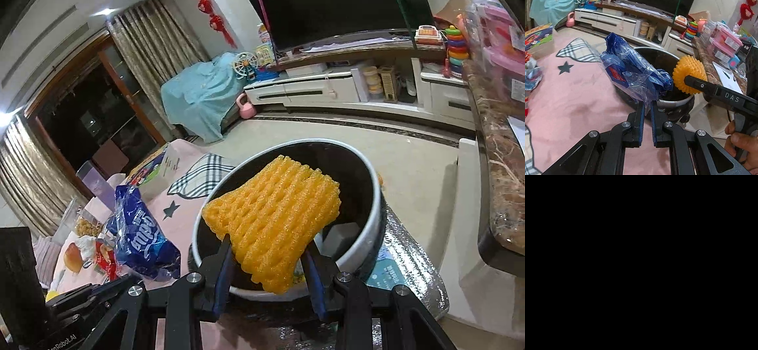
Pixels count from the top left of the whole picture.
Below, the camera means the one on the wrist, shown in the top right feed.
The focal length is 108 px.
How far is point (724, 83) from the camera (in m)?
0.406
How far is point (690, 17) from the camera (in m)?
1.077
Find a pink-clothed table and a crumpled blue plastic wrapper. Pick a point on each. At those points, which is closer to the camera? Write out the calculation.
Pink-clothed table: pixel (573, 101), depth ~ 16.6 cm
Crumpled blue plastic wrapper: pixel (632, 74), depth ~ 11.5 cm
Comparison: 11.5 < 16.6
Answer: crumpled blue plastic wrapper
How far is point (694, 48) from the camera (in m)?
0.727
